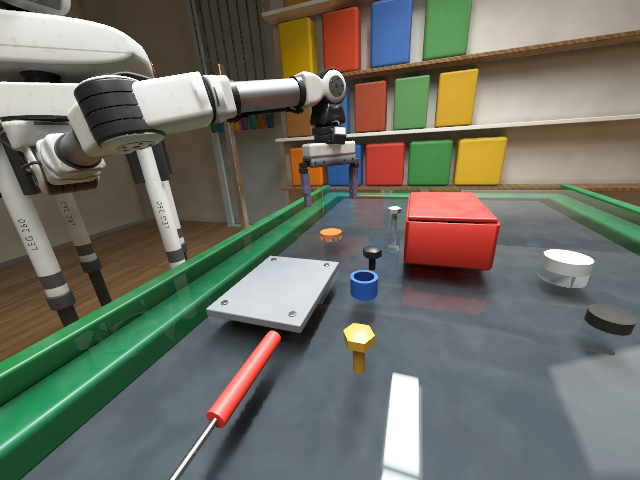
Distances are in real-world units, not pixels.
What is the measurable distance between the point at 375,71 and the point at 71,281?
3211mm

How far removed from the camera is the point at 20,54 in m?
0.528

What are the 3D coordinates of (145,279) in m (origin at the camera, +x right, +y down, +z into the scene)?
(-1.513, 0.342, 2.284)

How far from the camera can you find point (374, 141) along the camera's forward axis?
2581mm

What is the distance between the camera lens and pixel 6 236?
2888 millimetres

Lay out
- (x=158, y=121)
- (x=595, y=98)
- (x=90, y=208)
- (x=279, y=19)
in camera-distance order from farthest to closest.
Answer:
(x=90, y=208) > (x=279, y=19) > (x=595, y=98) > (x=158, y=121)

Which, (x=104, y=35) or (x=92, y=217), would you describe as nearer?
(x=104, y=35)

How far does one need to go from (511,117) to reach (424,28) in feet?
3.300

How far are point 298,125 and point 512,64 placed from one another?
1825 mm

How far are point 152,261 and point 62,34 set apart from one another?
8.140ft

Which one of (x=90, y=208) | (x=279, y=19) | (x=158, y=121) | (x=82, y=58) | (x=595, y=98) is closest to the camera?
(x=158, y=121)

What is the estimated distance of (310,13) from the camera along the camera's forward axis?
7.697ft

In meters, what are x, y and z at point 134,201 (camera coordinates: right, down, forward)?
(-2.952, -0.613, 4.192)

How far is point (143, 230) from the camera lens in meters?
3.708

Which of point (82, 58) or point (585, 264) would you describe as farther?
point (82, 58)

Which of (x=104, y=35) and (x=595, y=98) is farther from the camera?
(x=595, y=98)

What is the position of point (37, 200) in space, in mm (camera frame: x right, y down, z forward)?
(-3332, -466, 3108)

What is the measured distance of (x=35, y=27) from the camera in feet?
1.728

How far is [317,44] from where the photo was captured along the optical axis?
2.447m

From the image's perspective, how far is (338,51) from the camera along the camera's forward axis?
2290 millimetres

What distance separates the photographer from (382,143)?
2458mm

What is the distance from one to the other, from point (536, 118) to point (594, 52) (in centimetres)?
49.1

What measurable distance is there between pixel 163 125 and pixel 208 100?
75mm
